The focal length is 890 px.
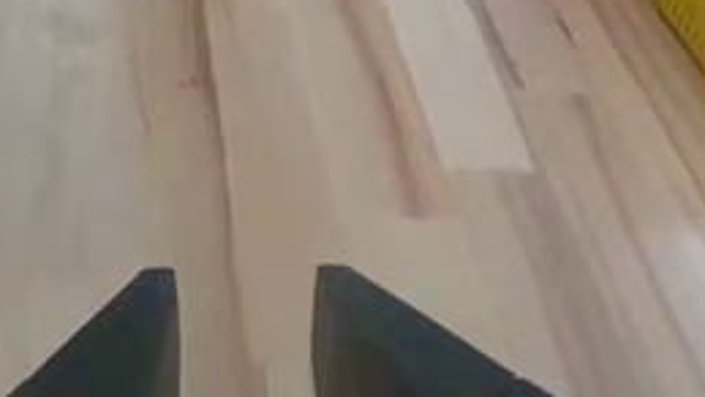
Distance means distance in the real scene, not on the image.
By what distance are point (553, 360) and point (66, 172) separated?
192 millimetres

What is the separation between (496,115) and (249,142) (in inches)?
4.62

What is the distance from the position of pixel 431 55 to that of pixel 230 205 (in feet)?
0.46

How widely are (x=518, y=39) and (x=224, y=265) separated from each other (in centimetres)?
21.2

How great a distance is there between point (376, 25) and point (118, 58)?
0.428 feet

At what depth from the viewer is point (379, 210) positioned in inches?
14.23

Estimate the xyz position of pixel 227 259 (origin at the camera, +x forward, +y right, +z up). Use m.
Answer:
(0.327, -0.047, -0.023)

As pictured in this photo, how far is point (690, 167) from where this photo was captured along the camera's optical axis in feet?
1.40

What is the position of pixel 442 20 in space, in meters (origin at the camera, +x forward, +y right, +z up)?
(0.455, 0.043, 0.089)

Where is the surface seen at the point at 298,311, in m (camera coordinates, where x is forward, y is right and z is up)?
(0.321, -0.021, -0.040)

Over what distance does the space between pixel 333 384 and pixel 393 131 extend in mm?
299

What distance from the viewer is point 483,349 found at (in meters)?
0.33

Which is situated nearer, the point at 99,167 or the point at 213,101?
the point at 99,167

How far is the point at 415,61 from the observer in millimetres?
428

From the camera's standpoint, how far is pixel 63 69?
0.37m

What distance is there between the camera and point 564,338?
344 mm

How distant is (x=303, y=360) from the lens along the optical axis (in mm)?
308

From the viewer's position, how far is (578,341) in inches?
13.60

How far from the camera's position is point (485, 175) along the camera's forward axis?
389mm
